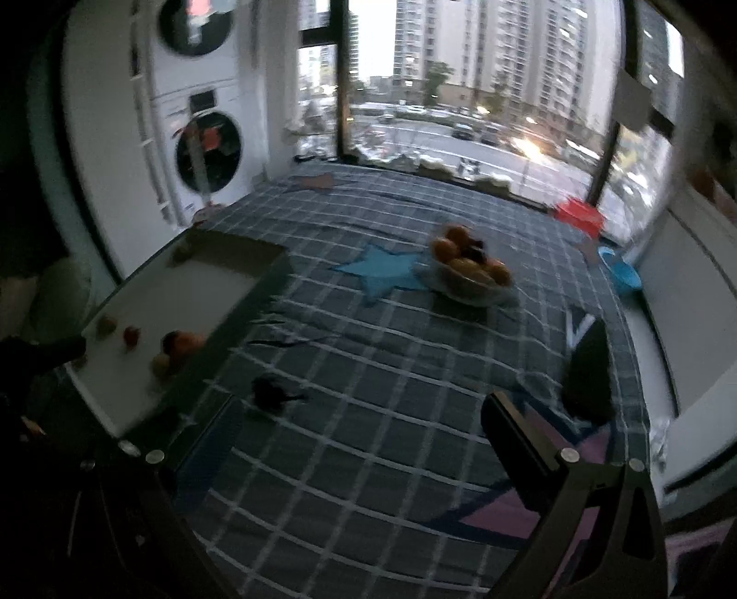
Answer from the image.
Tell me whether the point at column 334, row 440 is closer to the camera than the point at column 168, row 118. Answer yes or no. yes
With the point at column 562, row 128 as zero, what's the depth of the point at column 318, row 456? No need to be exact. approx. -113cm
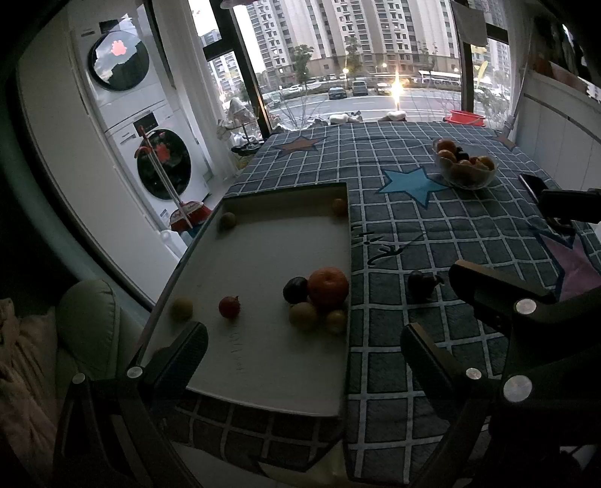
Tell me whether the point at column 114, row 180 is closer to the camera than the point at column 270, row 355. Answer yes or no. no
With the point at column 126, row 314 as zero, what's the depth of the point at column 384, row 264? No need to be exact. approx. -26cm
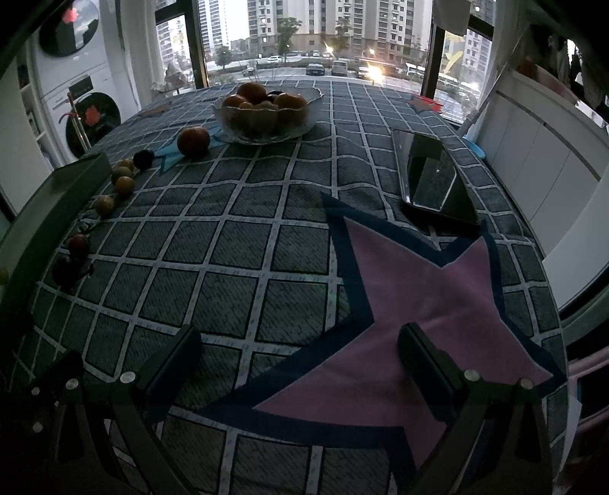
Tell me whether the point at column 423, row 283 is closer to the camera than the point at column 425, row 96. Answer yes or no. yes
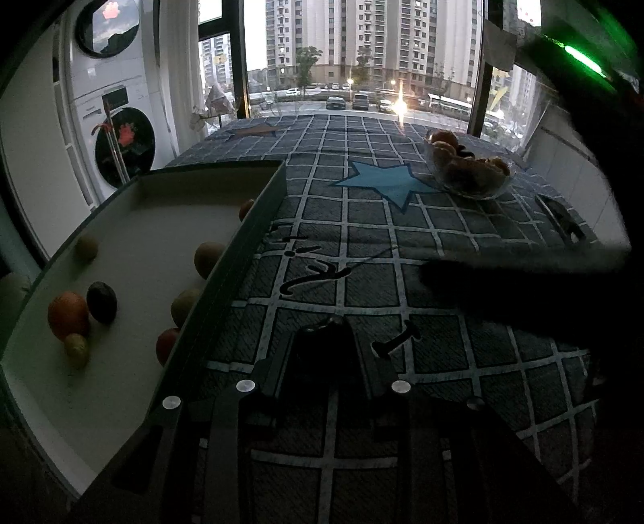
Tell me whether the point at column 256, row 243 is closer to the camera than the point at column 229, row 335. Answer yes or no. no
